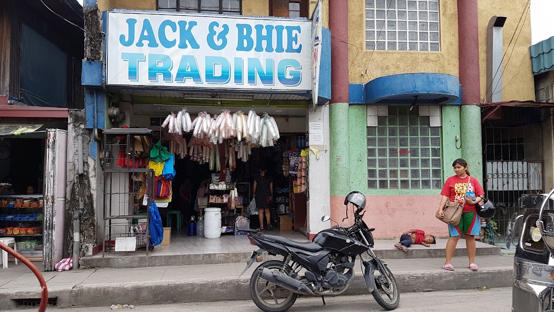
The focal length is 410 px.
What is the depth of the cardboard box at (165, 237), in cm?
883.6
